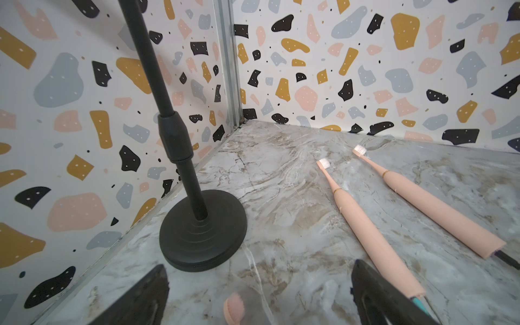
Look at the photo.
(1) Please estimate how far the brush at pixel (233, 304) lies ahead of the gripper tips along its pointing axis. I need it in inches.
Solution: approx. 1.7 inches
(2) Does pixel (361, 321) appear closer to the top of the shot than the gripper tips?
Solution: no
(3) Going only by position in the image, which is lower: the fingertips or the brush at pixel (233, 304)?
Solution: the brush at pixel (233, 304)
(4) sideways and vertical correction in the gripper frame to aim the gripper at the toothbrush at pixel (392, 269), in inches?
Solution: right: 5.3 inches, down: 2.9 inches
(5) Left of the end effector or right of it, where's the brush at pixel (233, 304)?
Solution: left
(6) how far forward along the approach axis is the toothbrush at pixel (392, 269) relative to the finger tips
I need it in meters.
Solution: approx. 0.056 meters
